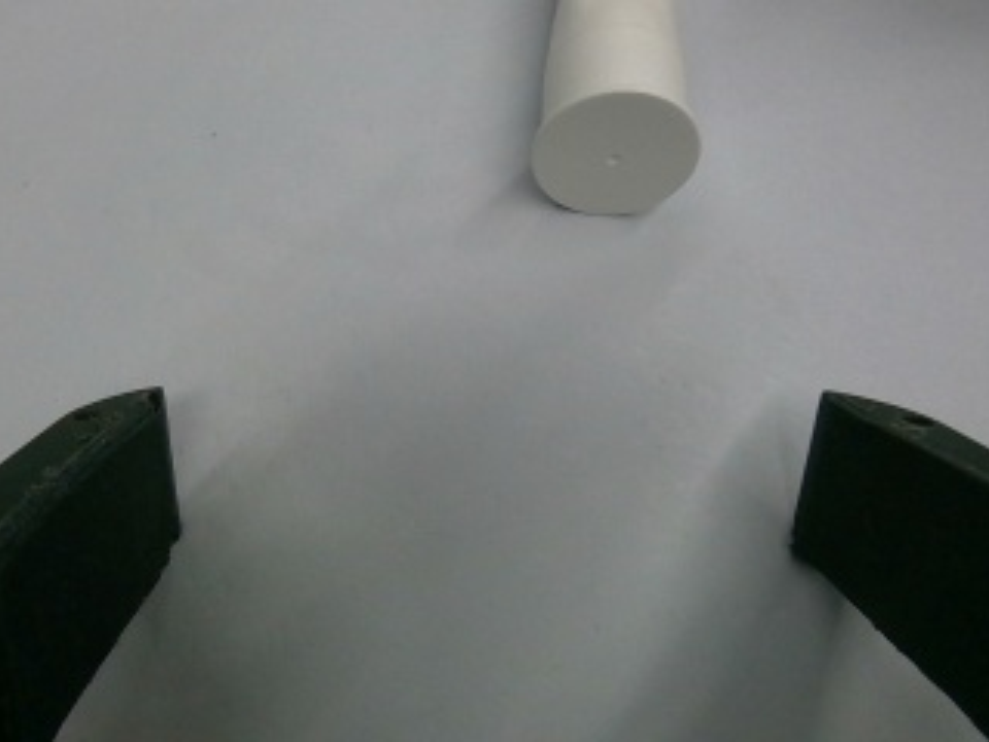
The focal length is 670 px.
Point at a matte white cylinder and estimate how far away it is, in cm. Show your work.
Pixel: (616, 149)
Endpoints: (545, 106), (684, 106)
Span in the image = 684 - 545 = 139 px
Actual span ≈ 2.1 cm
Distance = focal length * actual span / span in the image = 670 * 2.1 / 139 = 10.1 cm
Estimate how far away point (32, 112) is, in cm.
13.8
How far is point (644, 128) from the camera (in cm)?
10.6
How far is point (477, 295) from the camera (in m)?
0.118
